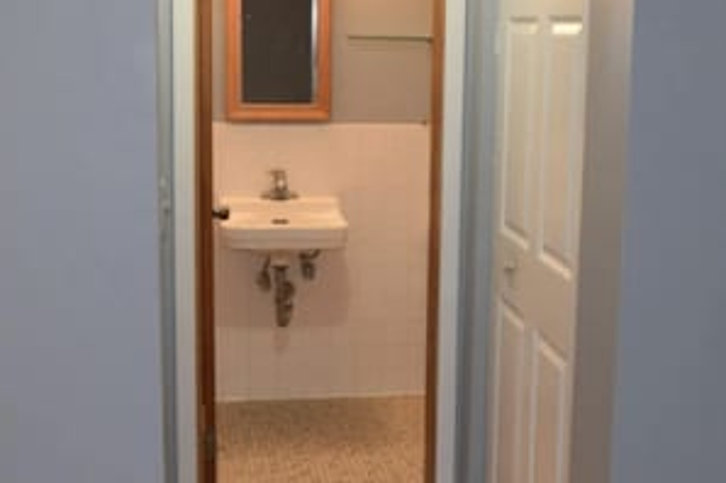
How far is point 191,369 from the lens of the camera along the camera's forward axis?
12.0 feet

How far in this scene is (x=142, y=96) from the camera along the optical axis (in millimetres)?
2287

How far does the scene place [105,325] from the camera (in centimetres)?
235

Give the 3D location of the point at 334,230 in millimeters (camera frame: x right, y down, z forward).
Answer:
(-103, -41, 4624)

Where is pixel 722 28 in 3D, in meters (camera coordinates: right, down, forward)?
(0.72, -0.43, 2.44)

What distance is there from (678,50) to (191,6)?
154 centimetres

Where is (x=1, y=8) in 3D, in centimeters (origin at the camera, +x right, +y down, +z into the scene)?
(-64, -41, 222)

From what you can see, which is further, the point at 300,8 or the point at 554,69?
the point at 300,8

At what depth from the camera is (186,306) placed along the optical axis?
11.9ft

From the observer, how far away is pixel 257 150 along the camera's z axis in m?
4.91

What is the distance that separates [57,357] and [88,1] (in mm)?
662

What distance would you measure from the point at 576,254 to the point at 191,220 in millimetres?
1235

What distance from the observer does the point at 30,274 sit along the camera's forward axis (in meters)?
2.31

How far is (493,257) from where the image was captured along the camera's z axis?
364 cm

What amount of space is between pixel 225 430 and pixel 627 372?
8.46 ft

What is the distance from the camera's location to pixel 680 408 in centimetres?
255

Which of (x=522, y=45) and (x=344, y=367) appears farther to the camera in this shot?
(x=344, y=367)

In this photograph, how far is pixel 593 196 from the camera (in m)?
2.64

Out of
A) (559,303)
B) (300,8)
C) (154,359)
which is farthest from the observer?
(300,8)

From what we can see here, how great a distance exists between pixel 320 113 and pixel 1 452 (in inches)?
108

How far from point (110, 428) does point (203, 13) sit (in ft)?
4.96

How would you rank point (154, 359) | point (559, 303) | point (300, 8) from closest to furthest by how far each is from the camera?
1. point (154, 359)
2. point (559, 303)
3. point (300, 8)
